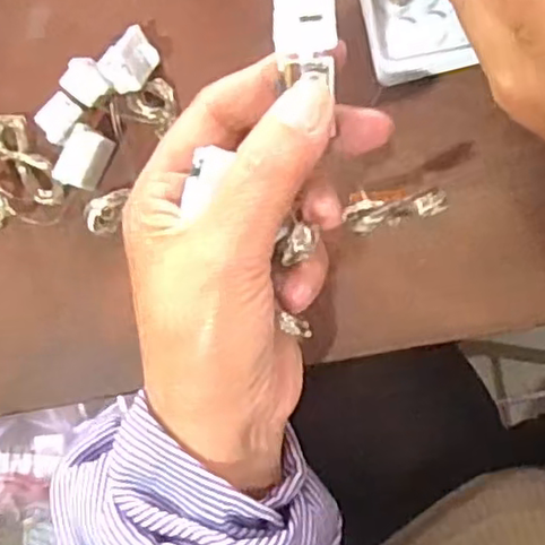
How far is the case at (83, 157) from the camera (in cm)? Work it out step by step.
Edge pixels: (96, 131), (69, 187)
Actual size ≈ 2.8 cm
Size in the image = sqrt((96 - 69)^2 + (187 - 131)^2) = 62 px
Focal length ≈ 730 px
Depth = focal length * actual size / size in the image = 730 * 2.8 / 62 = 33.0 cm
